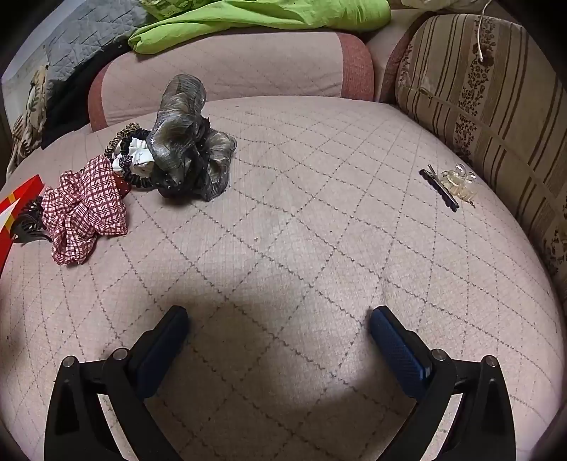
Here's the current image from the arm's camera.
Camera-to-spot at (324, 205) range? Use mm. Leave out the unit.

161

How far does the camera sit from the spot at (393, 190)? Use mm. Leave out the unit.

177

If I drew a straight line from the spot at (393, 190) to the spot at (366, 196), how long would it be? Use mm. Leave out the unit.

34

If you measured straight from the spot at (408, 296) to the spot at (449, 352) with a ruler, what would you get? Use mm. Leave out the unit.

46

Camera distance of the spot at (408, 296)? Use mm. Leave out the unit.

112

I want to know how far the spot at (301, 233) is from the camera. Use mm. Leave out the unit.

143

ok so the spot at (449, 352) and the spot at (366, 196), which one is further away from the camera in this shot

spot at (366, 196)

